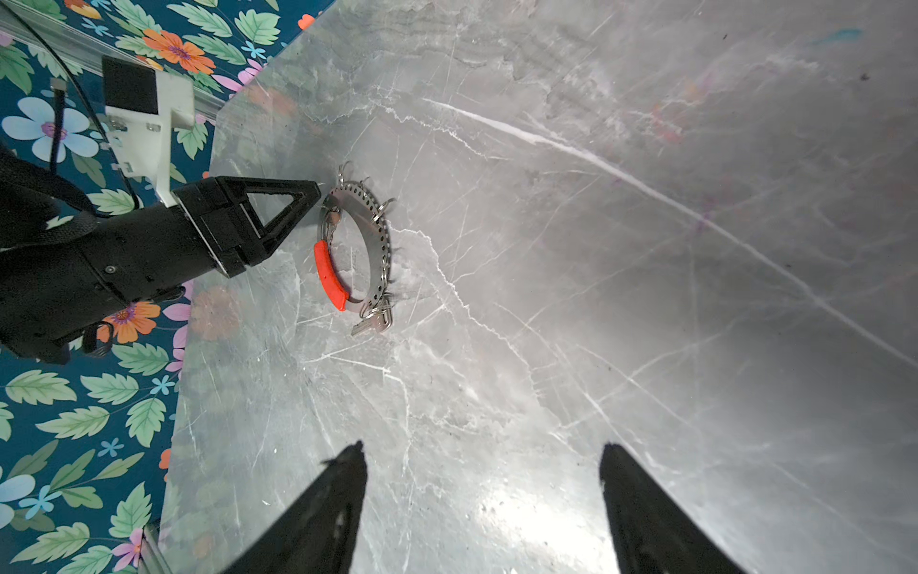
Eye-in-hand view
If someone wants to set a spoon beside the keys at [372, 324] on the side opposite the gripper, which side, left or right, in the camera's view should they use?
left
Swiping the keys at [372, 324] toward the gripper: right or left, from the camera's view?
right
